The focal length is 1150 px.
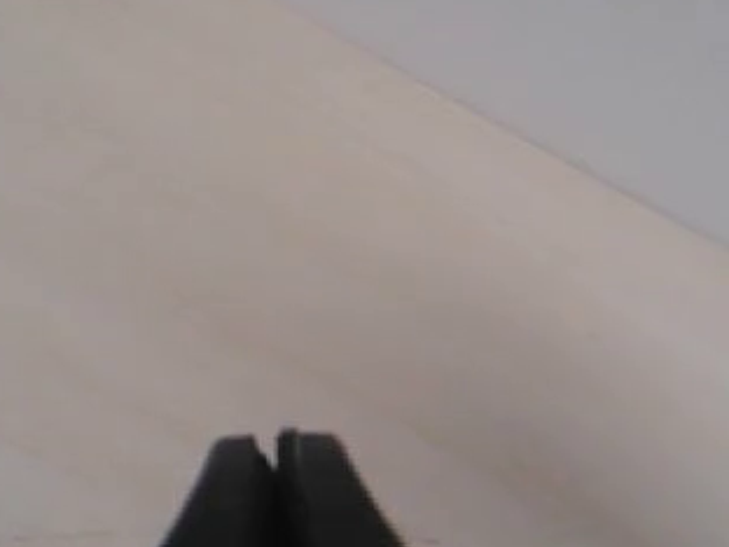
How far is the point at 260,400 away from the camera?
0.401 metres

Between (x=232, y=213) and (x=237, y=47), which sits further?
(x=237, y=47)

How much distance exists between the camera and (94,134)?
473mm

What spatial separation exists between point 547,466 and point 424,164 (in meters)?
0.189

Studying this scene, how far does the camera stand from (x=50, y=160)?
446 mm

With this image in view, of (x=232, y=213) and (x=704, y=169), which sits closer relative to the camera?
(x=232, y=213)

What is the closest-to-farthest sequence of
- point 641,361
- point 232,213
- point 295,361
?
point 295,361 < point 232,213 < point 641,361

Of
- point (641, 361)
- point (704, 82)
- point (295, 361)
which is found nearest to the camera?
point (295, 361)

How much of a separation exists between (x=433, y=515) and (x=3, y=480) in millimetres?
147

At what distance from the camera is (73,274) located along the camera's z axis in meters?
0.404

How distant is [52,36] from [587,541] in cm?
31.4

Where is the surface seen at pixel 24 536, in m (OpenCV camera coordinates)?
(-0.095, 0.073, 0.318)

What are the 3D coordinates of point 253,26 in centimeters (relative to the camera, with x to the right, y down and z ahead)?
(-6.0, -13.3, 61.1)

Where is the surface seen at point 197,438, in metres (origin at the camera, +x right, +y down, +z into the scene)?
(-0.054, 0.054, 0.374)

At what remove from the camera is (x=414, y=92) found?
2.103 feet

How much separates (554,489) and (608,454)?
1.64 inches

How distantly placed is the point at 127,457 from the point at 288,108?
25.4 centimetres

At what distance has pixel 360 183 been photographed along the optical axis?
0.541 m

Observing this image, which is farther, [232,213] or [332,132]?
[332,132]

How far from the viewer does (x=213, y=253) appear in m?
0.450

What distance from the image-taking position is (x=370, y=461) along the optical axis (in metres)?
0.404

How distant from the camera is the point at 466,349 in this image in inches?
18.95

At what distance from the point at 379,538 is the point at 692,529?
0.394 meters
